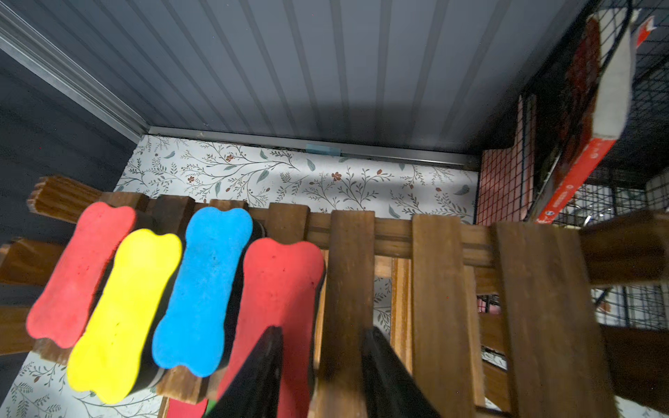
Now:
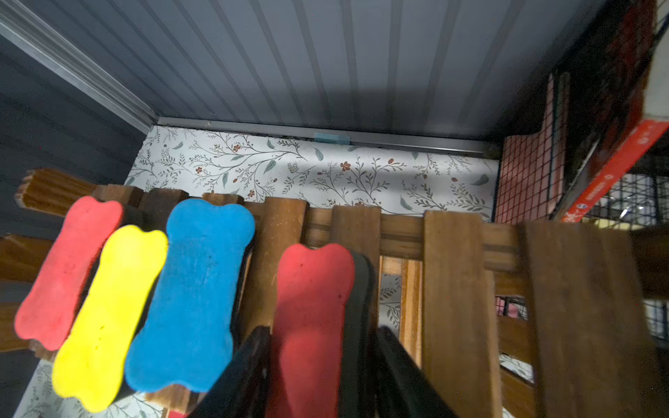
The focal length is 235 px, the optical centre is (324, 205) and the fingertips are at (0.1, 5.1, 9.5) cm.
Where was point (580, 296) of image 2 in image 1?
[540, 284]
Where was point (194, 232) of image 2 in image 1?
[204, 235]
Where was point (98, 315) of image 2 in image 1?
[114, 312]
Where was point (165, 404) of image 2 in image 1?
[176, 397]
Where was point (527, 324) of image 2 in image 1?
[501, 315]
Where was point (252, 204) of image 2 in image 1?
[257, 209]
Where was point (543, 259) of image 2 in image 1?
[511, 254]
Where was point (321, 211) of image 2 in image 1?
[321, 215]
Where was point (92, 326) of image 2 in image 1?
[107, 323]
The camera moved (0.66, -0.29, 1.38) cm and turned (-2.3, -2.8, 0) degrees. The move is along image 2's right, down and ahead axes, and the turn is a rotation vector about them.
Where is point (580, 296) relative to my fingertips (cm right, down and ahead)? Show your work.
Match in image 1: (540, 284)
Lens distortion: small, but non-square pixels can throw off triangulation
Depth ~ 8.8 cm
Right of the camera ~ 9.7 cm
Down from the camera ~ 3.2 cm
Offset = (right, down, depth) - fingertips = (9.7, 3.2, 8.8) - (0.1, 5.1, 9.5) = (9.6, -1.9, -0.7) cm
Would closing now pinch that exact spot? no
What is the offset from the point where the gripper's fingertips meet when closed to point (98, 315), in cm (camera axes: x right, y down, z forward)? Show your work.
Match in image 1: (114, 312)
Lens distortion: small
Corrected for the turn = (114, 312) rotated by (2.3, 2.8, 0) degrees = (137, 297)
Disparity in x = 137 - 98 = 39 px
Pixels from centre = 137 - 324 = -187 px
Depth = (focal length * move right - pixels from centre * move ahead) / disparity = (235 * 0.66 - (-187) * 1.38) / 39 = (155.1 - (-258.06)) / 39 = 413.16 / 39 = 10.6 cm
Right of the camera ~ -10.2 cm
Down from the camera ~ 4.6 cm
Offset = (right, down, depth) - fingertips = (-10.2, 4.6, 10.6) - (0.1, 5.1, 9.5) = (-10.3, -0.5, 1.1) cm
Would closing now pinch that exact spot? no
